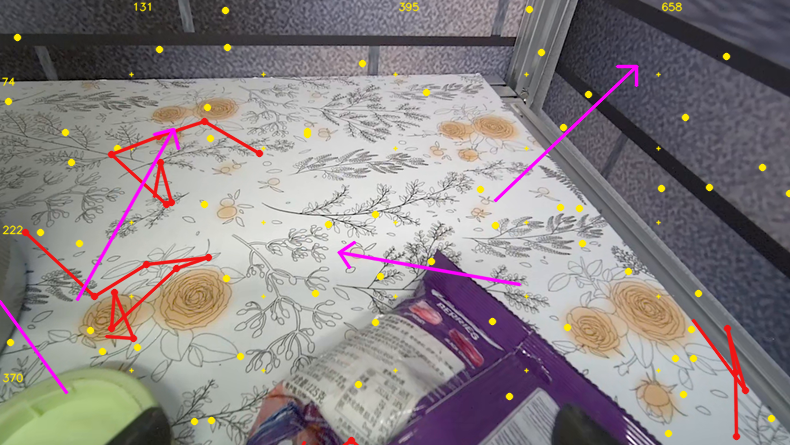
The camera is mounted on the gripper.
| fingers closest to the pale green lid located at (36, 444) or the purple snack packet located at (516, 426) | the purple snack packet |
